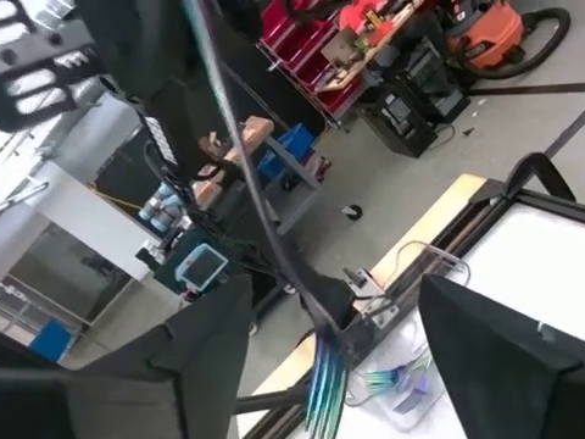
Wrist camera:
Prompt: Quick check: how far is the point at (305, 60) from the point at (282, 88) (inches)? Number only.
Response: 18.6

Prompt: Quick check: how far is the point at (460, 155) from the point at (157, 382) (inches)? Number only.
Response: 106.7

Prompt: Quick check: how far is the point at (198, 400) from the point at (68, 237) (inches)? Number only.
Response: 206.1

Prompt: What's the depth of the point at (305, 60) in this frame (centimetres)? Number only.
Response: 378.2

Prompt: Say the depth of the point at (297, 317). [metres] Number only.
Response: 2.643

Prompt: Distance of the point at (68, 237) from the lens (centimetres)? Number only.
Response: 460.4

